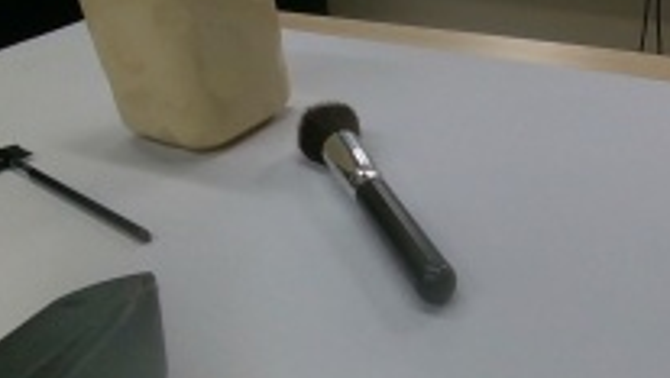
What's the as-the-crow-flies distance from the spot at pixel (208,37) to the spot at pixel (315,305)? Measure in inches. 6.8
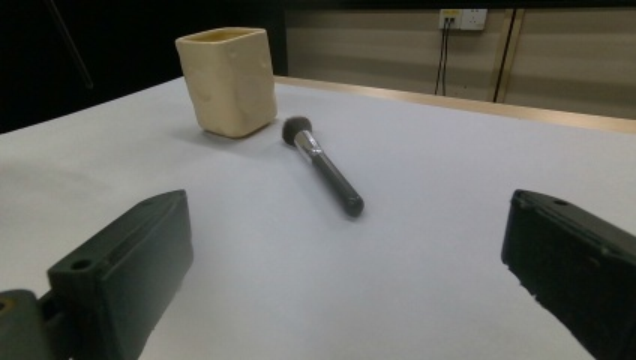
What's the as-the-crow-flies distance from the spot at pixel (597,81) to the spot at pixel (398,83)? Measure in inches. 29.2
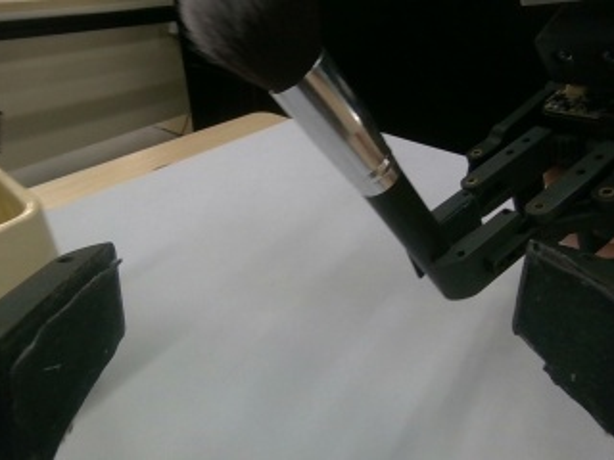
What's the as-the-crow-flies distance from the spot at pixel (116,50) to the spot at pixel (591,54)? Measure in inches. 64.3
